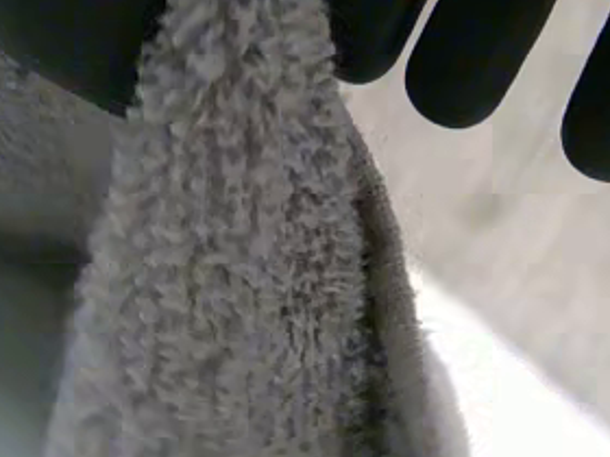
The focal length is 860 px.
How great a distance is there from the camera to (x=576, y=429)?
0.56 m

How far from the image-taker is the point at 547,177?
1.799 ft

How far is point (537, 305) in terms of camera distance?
0.56 metres

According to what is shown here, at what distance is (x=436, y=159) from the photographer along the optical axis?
0.58 meters

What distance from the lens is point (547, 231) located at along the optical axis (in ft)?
1.82
